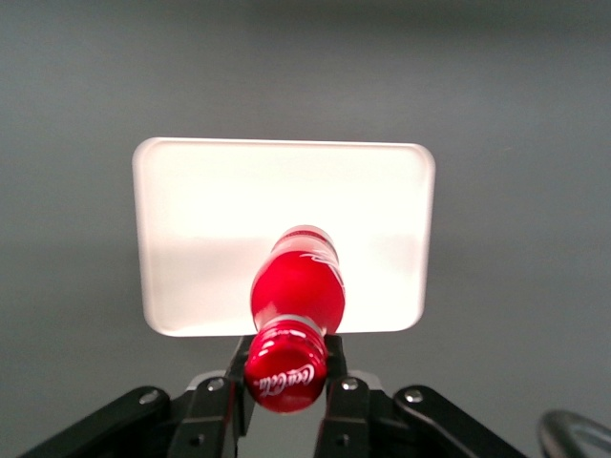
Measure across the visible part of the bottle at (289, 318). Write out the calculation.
True span ≈ 4.3 cm
Edge pixels: (253, 315), (339, 323)
Apparent span = √((339 - 253)² + (323 - 315)²) = 86 px
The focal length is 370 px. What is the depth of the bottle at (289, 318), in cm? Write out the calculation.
Distance = focal length × true span / apparent span = 370 × 4.3 / 86 = 18.5 cm
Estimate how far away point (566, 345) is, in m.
0.590
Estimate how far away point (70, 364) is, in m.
0.507
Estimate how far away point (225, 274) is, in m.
0.502
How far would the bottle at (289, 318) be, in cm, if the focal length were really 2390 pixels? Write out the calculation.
Distance = focal length × true span / apparent span = 2390 × 4.3 / 86 = 119.5 cm
